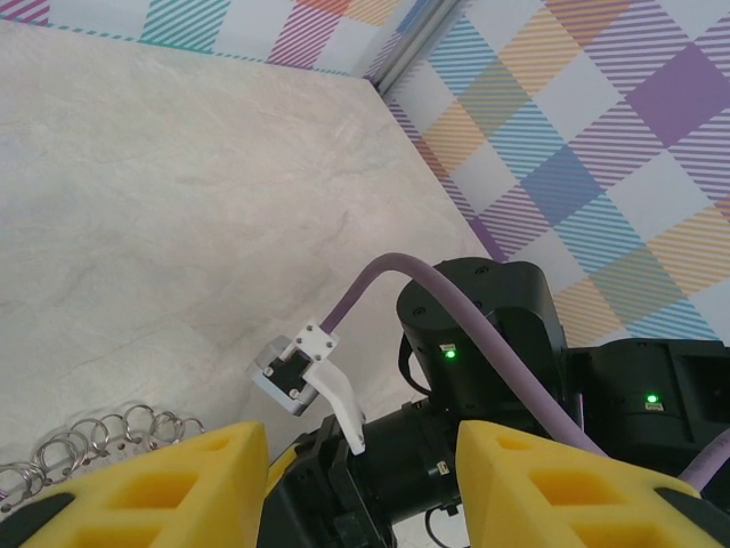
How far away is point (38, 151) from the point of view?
1.120ft

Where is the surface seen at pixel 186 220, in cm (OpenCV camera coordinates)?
(-14.9, -4.7, 38.8)

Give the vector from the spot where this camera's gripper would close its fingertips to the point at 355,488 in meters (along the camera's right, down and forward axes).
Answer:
(-0.002, 0.068, 0.124)

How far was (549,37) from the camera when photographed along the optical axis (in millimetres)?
633

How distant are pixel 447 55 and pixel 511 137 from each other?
7.01 inches

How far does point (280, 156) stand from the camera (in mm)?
510

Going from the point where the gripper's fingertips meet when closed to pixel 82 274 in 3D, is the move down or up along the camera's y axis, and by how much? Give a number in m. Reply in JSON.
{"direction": "up", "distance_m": 0.036}

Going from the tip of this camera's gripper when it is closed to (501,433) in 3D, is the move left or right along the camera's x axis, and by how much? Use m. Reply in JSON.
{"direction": "right", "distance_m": 0.025}

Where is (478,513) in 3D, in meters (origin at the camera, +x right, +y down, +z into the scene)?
(0.022, 0.043, 0.080)

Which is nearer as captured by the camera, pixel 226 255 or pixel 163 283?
pixel 163 283

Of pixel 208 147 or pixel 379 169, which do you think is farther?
pixel 379 169

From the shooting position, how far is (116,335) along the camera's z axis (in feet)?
1.000

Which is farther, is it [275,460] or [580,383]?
[275,460]

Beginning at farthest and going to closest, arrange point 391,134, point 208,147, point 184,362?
point 391,134 → point 208,147 → point 184,362

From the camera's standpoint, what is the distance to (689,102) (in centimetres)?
54.8

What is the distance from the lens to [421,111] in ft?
2.579

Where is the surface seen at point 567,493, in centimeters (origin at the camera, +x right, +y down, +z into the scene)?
(3.4, 3.5, 7.2)

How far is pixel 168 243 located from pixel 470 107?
0.555 m

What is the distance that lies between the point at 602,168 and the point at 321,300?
0.460m

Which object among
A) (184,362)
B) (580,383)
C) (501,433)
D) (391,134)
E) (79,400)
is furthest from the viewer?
(391,134)

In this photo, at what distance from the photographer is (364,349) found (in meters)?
0.430

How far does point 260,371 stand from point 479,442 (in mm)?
186

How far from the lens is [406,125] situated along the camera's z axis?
813 mm

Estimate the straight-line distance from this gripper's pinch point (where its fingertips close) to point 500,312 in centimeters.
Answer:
11.9

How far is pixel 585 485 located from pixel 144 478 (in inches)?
2.75

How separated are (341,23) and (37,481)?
0.635 m

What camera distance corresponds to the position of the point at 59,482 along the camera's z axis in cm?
24.6
